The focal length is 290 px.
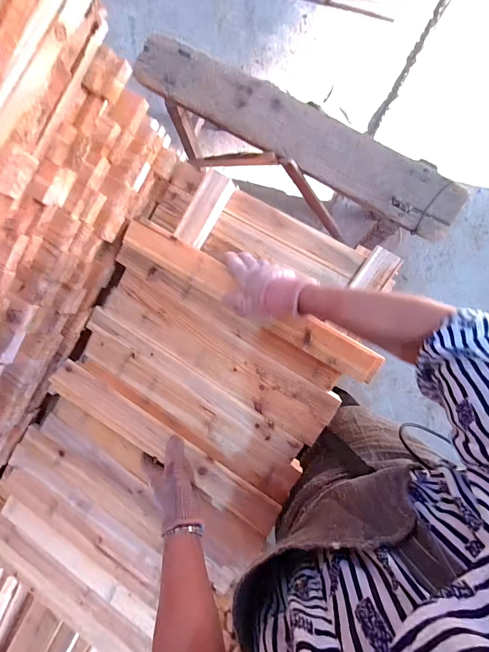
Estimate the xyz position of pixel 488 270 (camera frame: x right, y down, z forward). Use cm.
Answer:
(98.5, -22.4, 119.1)

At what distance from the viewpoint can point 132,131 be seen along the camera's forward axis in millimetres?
455

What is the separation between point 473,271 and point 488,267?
0.209 feet

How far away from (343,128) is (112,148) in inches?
25.58

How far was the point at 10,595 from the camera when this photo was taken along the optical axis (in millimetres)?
844

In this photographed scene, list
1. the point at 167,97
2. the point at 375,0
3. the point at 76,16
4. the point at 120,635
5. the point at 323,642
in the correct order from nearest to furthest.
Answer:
the point at 323,642 → the point at 76,16 → the point at 120,635 → the point at 167,97 → the point at 375,0

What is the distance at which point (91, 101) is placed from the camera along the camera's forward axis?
1.275 ft

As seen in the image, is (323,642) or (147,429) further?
(147,429)

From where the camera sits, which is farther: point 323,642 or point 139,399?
point 139,399

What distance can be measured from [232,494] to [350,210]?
3.754 ft

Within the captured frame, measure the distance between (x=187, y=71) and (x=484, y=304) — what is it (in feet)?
4.373

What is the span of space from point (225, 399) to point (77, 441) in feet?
1.130

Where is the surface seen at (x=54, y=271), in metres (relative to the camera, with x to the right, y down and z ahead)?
(-0.297, -0.085, 0.461)

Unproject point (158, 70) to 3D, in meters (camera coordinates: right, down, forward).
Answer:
(-0.247, -0.734, 0.846)

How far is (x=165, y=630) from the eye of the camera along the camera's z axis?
35.4 cm

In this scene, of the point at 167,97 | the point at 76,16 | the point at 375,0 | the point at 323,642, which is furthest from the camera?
the point at 375,0

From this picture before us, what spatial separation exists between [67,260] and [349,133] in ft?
2.562

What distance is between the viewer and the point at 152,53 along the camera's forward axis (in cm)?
84.7

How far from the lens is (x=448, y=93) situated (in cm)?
152.5

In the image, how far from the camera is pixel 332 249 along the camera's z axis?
1.912 ft

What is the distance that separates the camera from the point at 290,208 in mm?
1241

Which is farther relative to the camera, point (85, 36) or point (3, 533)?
point (3, 533)

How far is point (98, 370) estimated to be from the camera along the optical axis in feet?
1.938
